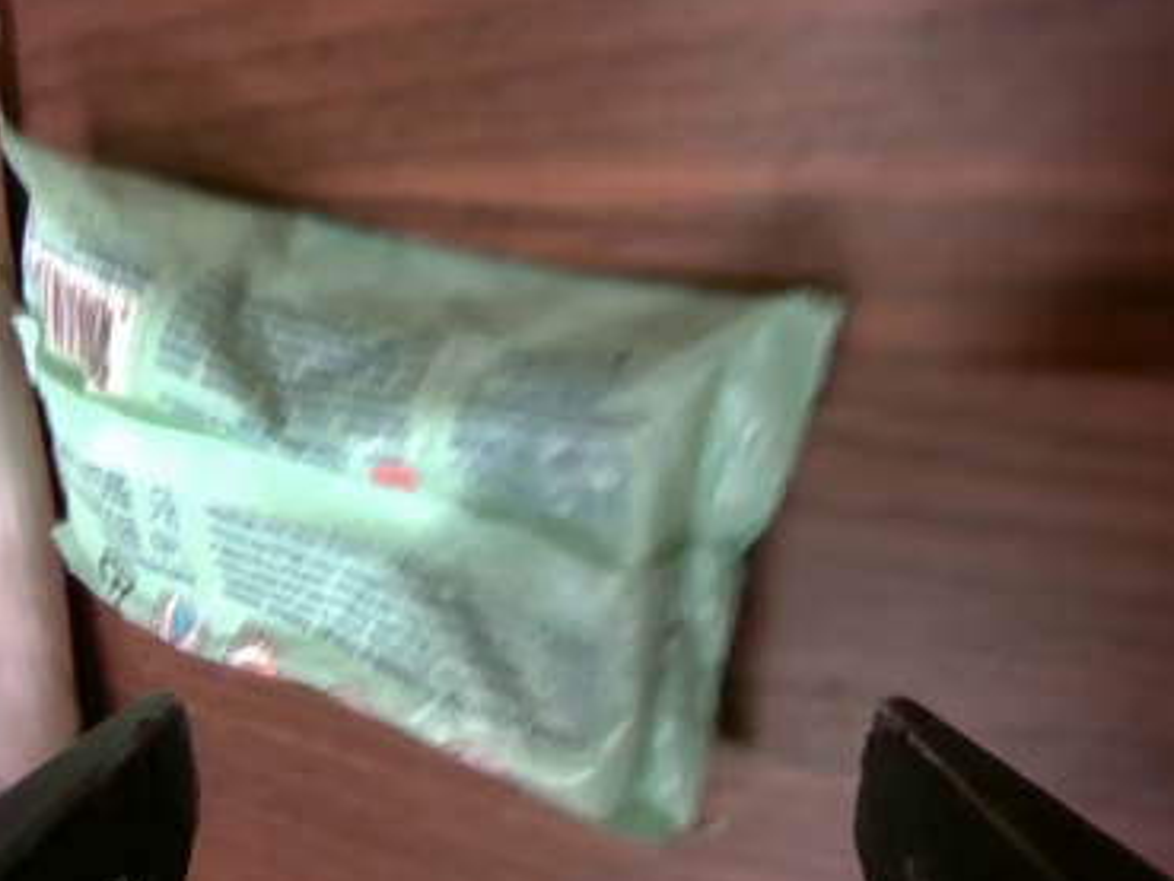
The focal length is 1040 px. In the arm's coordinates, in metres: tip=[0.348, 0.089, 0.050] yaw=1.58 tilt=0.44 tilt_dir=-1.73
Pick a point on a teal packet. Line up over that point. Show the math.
Teal packet: at (421, 453)
Spot straight below the gripper: (654, 557)
Offset right in the image ≈ -0.031 m
Offset up in the image ≈ 0.009 m
Image right, in the arm's axes = (cos(yaw), sin(yaw)) = (cos(1.58), sin(1.58)) = (-0.009, 1.000)
Image up, in the arm's axes = (-sin(yaw), cos(yaw)) = (-1.000, -0.009)
Move = offset right × image right + offset up × image up = -0.031 × (-0.009, 1.000) + 0.009 × (-1.000, -0.009) = (-0.009, -0.031) m
Target = tip + move = (0.348, 0.089) + (-0.009, -0.031) = (0.339, 0.058) m
Length of the move = √((-0.009)² + (-0.031)²) = 0.032 m
Lined up before the move (within 0.02 m)? 0.032 ≥ 0.02, so no
